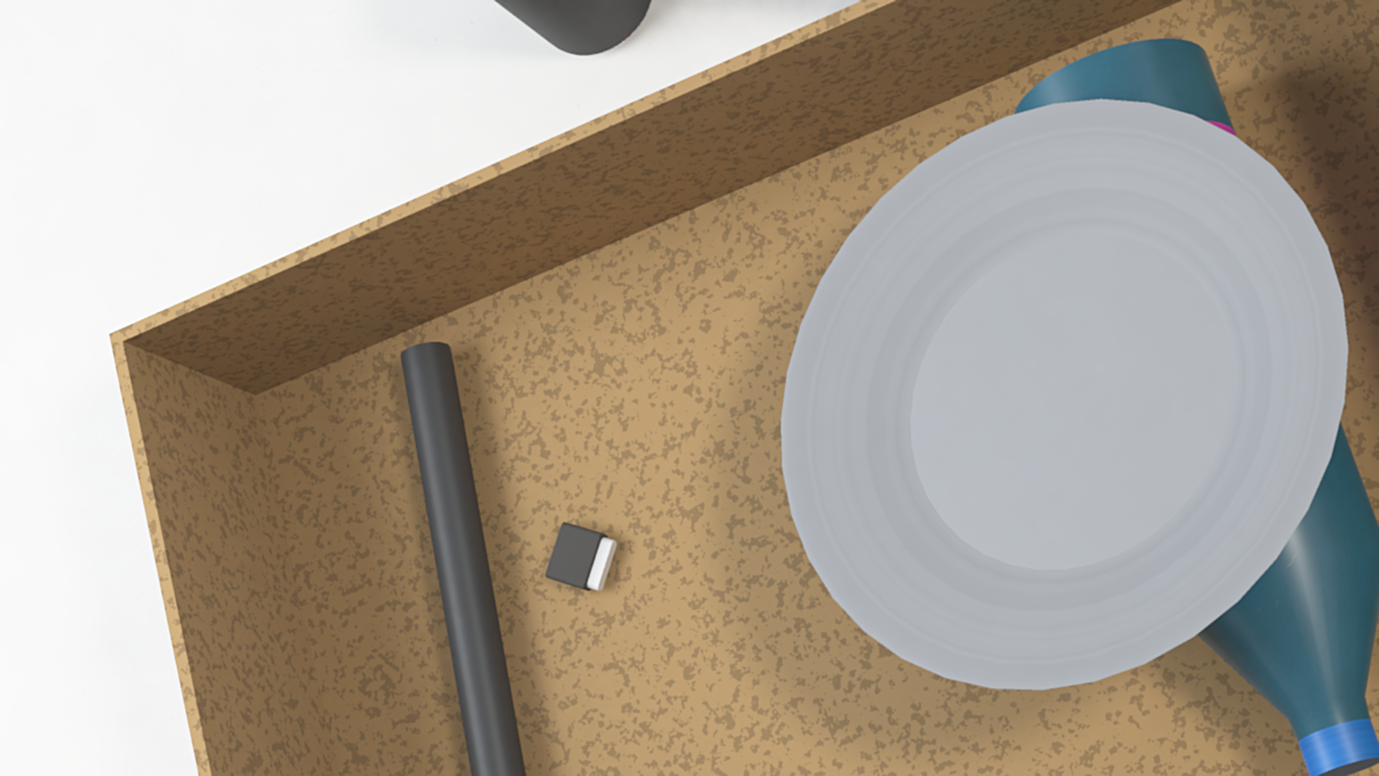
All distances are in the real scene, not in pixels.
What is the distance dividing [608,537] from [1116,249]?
0.299m

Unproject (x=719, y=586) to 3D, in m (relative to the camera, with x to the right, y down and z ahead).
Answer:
(0.014, 0.092, 1.275)

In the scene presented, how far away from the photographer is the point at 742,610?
1.268m

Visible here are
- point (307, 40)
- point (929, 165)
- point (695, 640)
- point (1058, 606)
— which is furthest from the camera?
point (307, 40)

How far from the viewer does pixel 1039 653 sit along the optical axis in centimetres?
108.7

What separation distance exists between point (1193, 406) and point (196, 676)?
46.3cm

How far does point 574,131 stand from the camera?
4.011ft

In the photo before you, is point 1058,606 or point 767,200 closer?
point 1058,606

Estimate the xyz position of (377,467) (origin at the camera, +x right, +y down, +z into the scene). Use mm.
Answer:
(-154, 39, 1361)

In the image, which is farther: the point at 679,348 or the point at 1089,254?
the point at 679,348

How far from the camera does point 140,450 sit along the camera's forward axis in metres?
1.276

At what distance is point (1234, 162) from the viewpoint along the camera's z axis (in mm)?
1102

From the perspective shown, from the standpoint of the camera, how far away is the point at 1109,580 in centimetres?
109.1

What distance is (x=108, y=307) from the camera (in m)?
1.451

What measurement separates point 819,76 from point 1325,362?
28.1 cm

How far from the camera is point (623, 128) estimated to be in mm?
1222

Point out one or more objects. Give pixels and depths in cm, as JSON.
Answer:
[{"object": "plate", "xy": [1064, 394], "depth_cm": 113.0}]

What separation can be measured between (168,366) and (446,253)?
0.149 m
